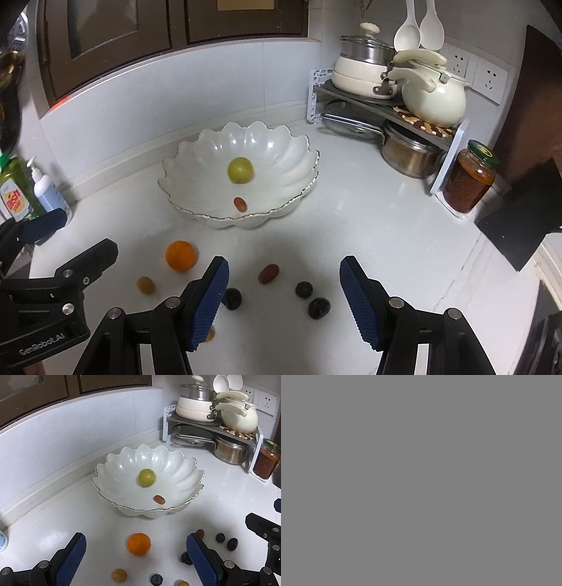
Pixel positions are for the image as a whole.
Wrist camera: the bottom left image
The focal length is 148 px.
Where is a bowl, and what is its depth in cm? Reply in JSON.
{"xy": [113, 465], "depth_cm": 43.0}
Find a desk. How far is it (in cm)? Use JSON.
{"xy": [80, 513], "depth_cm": 36.2}
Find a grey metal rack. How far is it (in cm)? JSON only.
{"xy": [214, 427], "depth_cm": 45.9}
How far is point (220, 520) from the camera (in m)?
0.318
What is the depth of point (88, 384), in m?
0.379
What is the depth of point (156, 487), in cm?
41.0
